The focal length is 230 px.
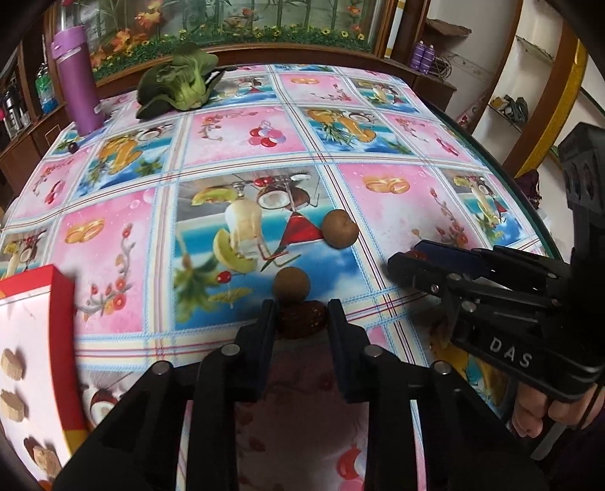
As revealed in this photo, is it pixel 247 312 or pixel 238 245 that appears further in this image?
pixel 238 245

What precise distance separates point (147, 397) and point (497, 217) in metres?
0.358

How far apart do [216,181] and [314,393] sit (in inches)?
6.82

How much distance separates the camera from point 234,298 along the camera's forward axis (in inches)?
5.19

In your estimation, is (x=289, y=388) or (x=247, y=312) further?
(x=247, y=312)

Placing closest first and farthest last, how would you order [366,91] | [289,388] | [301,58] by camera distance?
[289,388]
[366,91]
[301,58]

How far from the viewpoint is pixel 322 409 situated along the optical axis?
101mm

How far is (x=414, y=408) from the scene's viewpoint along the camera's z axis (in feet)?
0.327

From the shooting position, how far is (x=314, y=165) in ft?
0.678

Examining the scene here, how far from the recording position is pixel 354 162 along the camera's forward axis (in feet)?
0.716

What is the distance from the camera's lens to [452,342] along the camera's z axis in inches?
2.98

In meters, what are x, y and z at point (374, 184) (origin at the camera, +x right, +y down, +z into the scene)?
(0.069, -0.060, 0.204)

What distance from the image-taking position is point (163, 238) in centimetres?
14.8

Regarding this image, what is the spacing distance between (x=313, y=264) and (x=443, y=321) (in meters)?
0.102

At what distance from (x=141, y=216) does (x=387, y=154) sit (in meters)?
0.257

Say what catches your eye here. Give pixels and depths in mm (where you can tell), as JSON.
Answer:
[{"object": "red box", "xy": [62, 302]}, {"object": "tablecloth", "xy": [265, 125], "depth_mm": 244}]

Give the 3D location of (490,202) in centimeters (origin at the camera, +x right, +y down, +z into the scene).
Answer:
(25.8, -6.3, 23.2)

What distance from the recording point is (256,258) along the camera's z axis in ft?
0.487
